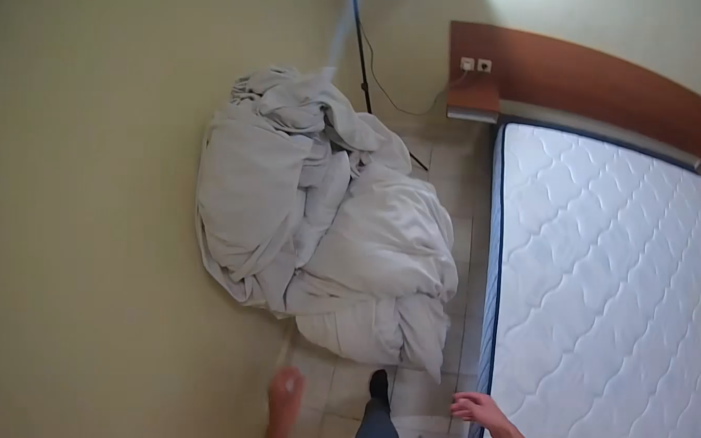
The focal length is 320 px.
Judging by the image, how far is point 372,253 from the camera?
34.78 inches

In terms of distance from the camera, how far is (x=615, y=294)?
0.930 m

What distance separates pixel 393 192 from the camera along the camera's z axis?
917 mm

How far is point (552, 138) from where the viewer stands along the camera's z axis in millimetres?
1447

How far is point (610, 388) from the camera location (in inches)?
28.78

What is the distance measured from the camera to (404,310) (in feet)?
3.167

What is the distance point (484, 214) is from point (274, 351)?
1.513 m

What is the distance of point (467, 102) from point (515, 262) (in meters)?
1.137

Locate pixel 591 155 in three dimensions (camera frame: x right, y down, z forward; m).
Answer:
(1.310, -0.404, 1.382)

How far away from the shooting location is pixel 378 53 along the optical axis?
1601mm

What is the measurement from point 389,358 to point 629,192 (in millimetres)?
1595

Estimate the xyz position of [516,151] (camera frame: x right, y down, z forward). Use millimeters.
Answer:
(788, -348, 1380)

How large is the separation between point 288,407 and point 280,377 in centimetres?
7.5

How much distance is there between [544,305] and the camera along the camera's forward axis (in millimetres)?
970

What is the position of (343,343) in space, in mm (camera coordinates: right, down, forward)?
(-26, 391, 955)

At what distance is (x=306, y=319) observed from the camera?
101.5 centimetres

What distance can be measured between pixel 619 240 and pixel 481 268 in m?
0.811
